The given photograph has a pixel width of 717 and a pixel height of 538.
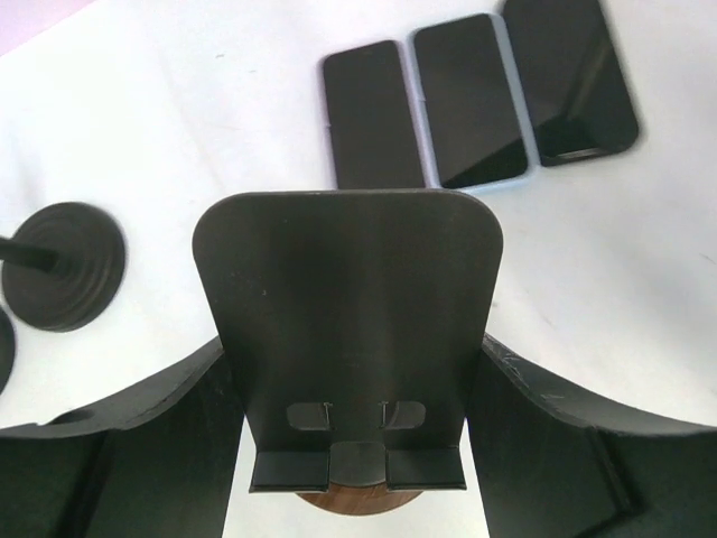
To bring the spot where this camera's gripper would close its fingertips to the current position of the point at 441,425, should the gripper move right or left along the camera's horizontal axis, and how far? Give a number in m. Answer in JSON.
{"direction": "right", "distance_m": 0.026}

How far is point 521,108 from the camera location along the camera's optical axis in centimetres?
33.3

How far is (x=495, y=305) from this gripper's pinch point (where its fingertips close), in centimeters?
18.9

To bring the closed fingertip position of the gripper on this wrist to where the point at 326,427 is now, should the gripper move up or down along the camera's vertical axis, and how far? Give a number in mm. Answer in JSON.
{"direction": "down", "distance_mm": 30}

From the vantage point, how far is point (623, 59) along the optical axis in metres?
0.34

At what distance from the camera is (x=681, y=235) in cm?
29.9

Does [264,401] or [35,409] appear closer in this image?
[264,401]

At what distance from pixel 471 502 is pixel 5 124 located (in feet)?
1.77

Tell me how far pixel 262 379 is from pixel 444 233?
0.07 metres

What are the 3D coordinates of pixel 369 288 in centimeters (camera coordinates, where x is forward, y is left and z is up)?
(10.4, -0.2, -0.4)

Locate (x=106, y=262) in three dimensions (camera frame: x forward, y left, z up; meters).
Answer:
(0.360, 0.212, 0.008)

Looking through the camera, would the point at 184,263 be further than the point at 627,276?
Yes

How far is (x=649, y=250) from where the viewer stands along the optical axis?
0.988ft

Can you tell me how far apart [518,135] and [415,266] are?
26.9 cm

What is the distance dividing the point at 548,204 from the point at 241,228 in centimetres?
28.0

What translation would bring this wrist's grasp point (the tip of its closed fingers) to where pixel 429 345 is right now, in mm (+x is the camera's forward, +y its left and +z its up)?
(-35, -19, -1)

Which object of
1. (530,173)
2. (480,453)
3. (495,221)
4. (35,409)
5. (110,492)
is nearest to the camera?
(110,492)

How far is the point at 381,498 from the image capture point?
186mm

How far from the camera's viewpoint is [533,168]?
322mm

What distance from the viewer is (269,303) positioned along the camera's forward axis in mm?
107

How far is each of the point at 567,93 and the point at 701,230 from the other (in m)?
0.14

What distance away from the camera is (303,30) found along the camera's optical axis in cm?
39.4

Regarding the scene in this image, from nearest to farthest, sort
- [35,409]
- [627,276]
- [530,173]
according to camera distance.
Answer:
1. [627,276]
2. [530,173]
3. [35,409]

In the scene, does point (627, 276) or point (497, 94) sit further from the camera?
point (497, 94)

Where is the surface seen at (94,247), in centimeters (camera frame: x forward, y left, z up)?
(36.5, 22.5, 2.1)

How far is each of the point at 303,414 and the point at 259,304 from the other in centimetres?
4.3

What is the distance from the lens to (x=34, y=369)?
0.36 m
